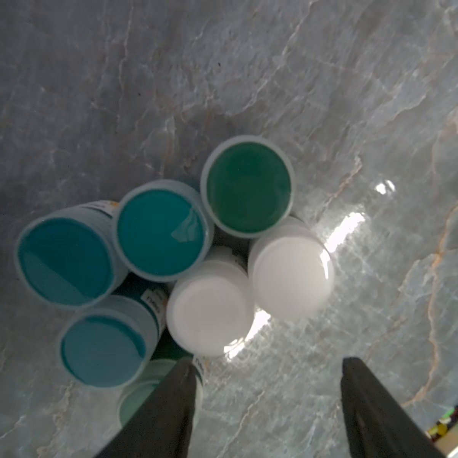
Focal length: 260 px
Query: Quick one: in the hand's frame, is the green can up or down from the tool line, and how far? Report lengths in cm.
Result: Up 6.0 cm
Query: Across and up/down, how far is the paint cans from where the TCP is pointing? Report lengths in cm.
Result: Left 3.5 cm / up 4.7 cm
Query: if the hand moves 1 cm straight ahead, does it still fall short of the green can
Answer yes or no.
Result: Yes
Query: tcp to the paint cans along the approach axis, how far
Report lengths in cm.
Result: About 1.6 cm
